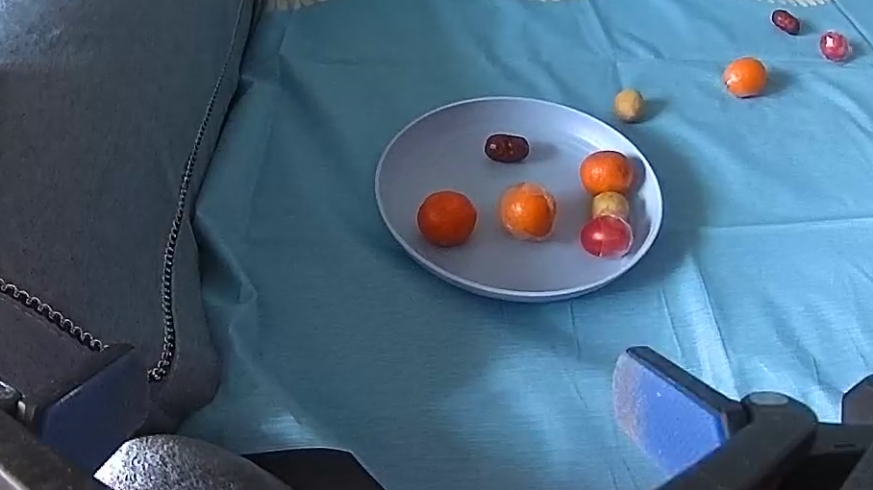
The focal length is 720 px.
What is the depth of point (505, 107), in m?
0.548
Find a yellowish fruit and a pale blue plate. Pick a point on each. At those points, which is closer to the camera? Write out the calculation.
Yellowish fruit: pixel (630, 103), depth ~ 56.6 cm
Pale blue plate: pixel (455, 269), depth ~ 44.9 cm
Comparison: 44.9 < 56.6
Answer: pale blue plate
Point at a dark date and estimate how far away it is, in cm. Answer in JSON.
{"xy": [784, 21], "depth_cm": 65.0}
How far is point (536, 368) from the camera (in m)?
0.395
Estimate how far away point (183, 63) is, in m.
0.498
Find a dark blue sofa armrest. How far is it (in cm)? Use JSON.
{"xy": [89, 38], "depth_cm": 41.2}
